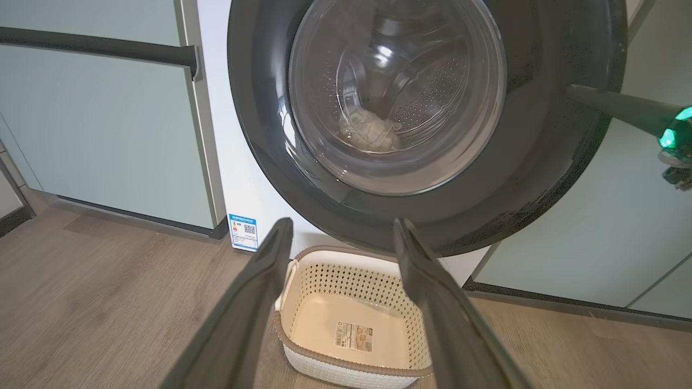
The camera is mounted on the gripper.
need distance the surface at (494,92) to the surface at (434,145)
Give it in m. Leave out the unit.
0.122
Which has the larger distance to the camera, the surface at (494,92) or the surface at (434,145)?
surface at (434,145)
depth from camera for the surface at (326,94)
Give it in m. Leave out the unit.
0.466
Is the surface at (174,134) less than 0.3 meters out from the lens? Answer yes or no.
no
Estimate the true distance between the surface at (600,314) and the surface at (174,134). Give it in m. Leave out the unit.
1.177
